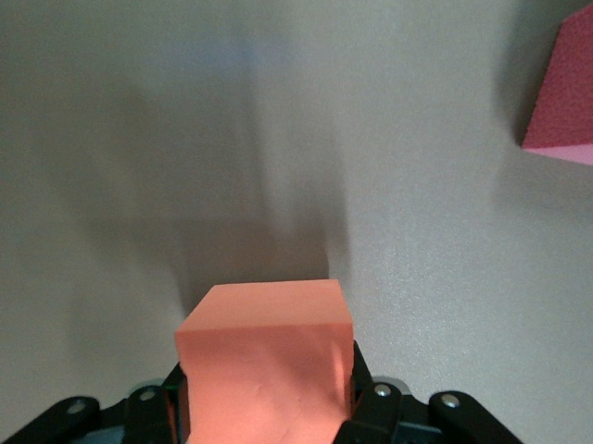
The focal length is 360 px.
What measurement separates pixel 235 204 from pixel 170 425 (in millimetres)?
112

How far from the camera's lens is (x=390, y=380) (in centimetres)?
11.4

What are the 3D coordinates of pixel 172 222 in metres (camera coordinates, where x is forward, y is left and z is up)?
(0.188, 0.066, 0.001)

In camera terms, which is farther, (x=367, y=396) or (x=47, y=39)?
(x=47, y=39)

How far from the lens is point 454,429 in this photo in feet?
0.306

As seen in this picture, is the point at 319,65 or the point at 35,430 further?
the point at 319,65

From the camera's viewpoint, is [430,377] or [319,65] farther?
[430,377]

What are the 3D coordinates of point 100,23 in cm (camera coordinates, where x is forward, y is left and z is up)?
(17.4, 9.7, 9.8)

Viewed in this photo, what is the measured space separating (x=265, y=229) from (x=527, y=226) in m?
0.135

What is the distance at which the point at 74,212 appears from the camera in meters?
0.188

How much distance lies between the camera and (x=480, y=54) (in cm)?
17.0

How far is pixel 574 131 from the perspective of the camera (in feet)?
0.459

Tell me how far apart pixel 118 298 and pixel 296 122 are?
0.443 ft

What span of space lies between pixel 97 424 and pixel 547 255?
20.8cm

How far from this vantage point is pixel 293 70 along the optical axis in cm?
17.4

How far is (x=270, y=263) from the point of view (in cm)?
18.9

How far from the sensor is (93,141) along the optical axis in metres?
0.182

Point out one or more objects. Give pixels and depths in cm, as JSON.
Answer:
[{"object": "pink block", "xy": [565, 92], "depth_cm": 15.1}, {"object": "orange block", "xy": [264, 365], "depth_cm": 12.2}]
